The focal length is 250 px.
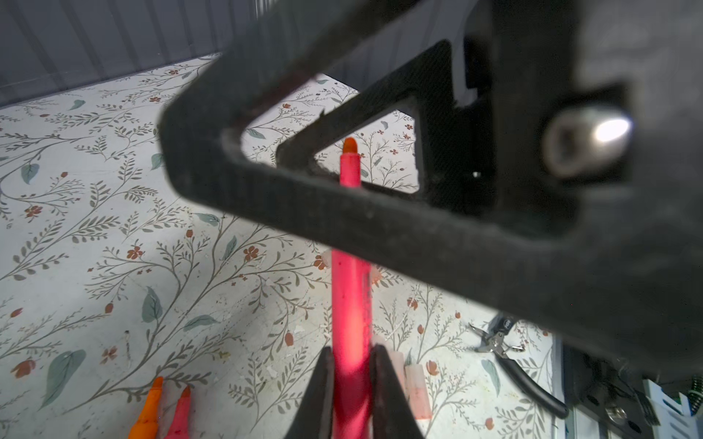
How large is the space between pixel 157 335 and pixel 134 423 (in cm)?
5.5

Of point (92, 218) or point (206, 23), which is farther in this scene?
point (206, 23)

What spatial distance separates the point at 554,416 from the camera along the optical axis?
0.722ft

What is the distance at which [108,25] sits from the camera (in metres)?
0.400

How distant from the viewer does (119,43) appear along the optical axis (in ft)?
1.376

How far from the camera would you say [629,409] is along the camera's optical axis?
22.3cm

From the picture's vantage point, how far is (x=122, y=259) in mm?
234

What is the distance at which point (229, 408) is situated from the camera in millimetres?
183

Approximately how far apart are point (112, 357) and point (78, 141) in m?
0.278

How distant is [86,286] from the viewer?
21.5 cm

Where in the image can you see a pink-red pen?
(350, 300)

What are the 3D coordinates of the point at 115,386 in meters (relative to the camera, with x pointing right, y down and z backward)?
(-0.172, 0.114, -0.179)

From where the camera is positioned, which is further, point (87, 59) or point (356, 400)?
point (87, 59)

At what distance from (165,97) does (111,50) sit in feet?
0.439

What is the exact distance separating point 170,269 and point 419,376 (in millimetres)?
248

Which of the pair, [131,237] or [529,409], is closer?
[529,409]

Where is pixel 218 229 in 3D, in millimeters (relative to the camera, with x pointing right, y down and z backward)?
(-147, 10, -271)

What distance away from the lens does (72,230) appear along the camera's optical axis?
0.242 metres
